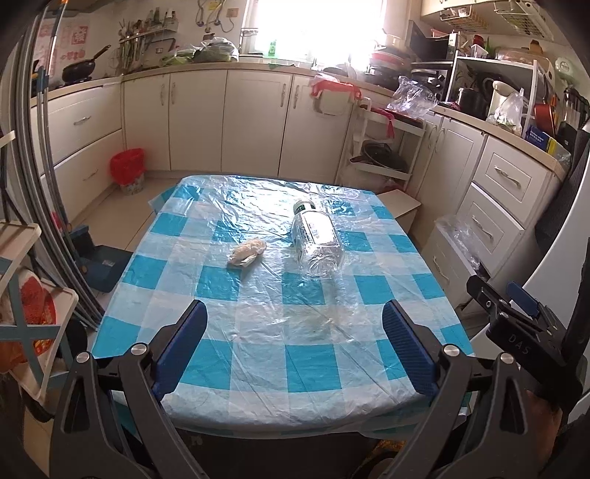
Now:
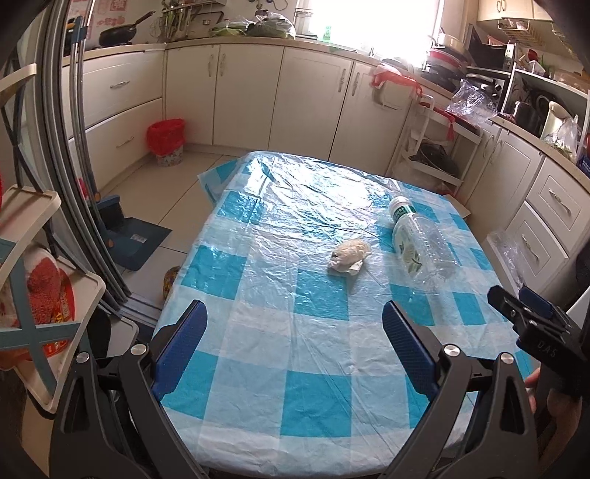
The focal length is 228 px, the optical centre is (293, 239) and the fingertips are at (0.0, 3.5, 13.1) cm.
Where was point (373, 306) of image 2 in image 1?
[261, 290]
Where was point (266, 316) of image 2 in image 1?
[174, 299]
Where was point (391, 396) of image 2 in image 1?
[269, 361]
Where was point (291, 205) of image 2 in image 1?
[208, 218]
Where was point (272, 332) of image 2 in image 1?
[178, 310]
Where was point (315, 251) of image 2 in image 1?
[219, 251]
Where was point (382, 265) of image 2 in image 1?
[278, 258]
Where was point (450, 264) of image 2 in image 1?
[334, 249]
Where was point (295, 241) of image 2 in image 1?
[205, 246]
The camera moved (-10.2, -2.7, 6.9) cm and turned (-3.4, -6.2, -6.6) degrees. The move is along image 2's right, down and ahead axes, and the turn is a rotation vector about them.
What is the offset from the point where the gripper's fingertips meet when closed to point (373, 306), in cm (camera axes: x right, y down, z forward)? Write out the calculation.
Match in image 1: (261, 290)
Lens distortion: too large to triangulate
Depth by eye ≈ 22.5 cm
Right of the camera ≈ 8.5 cm
Down from the camera ≈ 7.2 cm
Offset = (right, down, depth) - fingertips = (8.5, 7.2, 22.5) - (0.0, 3.5, 13.1) = (8.5, 3.7, 9.4) cm
Would closing now pinch that exact spot? no
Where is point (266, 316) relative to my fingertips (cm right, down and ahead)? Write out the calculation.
Match in image 1: (174, 299)
Lens distortion: too large to triangulate
Depth by eye ≈ 19.7 cm
Right of the camera ≈ -2.5 cm
Down from the camera ≈ 7.0 cm
Offset = (right, down, depth) - fingertips = (-2.5, 7.0, 19.7) - (0.0, 3.5, 13.1) = (-2.5, 3.5, 6.6) cm
Would closing now pinch that exact spot? no
